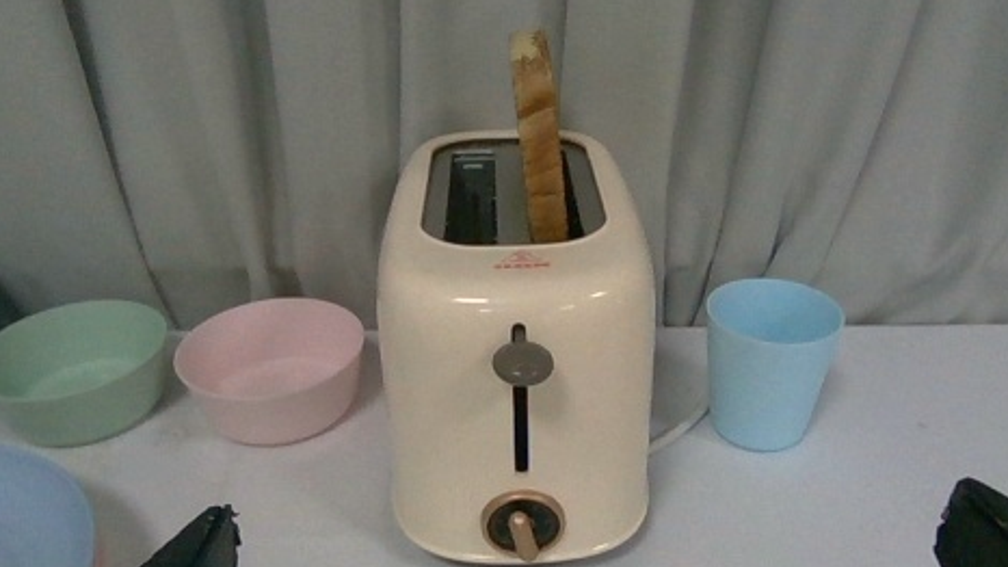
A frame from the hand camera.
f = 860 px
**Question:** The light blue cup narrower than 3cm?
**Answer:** no

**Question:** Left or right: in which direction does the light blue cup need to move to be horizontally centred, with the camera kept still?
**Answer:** left

